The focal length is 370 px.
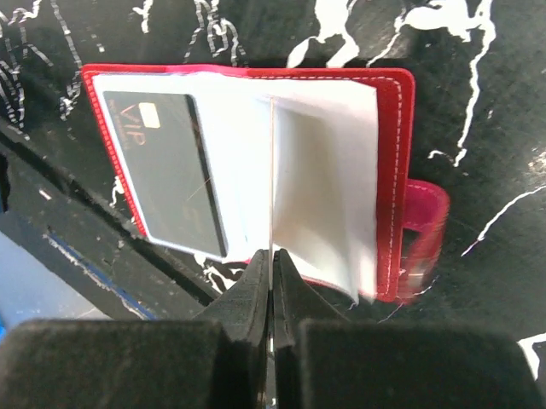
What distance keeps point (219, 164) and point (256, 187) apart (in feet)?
0.064

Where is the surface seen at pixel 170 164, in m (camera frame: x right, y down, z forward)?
(-0.049, -0.019, 0.178)

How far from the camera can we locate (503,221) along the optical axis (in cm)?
12.9

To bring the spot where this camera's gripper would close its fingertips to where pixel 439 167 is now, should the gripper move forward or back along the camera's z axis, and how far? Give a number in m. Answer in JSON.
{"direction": "back", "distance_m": 0.020}

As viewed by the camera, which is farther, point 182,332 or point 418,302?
point 418,302

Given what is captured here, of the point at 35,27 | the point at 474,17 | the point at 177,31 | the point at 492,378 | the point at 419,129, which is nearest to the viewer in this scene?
the point at 492,378

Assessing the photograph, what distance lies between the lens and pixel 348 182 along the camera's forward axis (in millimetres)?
142

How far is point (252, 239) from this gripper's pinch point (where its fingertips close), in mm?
35

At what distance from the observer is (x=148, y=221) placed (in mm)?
210

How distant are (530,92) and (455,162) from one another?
3.0 cm

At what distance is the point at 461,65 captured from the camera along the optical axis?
11.0 cm

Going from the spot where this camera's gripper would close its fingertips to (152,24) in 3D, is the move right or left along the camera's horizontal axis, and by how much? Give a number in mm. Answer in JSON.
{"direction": "left", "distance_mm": 49}

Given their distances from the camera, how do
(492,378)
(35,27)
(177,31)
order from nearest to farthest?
(492,378), (177,31), (35,27)

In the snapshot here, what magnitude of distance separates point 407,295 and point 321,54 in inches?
4.32

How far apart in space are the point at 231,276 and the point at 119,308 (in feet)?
0.502

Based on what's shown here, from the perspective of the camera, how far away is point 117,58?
0.565 feet

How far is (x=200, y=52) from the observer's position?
0.493ft

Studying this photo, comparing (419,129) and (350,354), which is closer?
(350,354)

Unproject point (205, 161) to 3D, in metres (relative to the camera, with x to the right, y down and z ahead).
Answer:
(-0.031, -0.019, 0.167)

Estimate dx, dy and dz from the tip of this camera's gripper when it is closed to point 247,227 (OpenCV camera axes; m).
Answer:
(-0.012, -0.010, 0.030)

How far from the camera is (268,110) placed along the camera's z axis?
140mm

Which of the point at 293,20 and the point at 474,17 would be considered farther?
the point at 293,20

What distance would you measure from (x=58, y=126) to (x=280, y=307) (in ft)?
0.659

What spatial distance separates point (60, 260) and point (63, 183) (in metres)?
0.096

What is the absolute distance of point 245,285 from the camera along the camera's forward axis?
103 mm

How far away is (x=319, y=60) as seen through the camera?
129mm

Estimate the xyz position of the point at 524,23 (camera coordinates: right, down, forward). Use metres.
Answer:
(0.068, -0.049, 0.098)
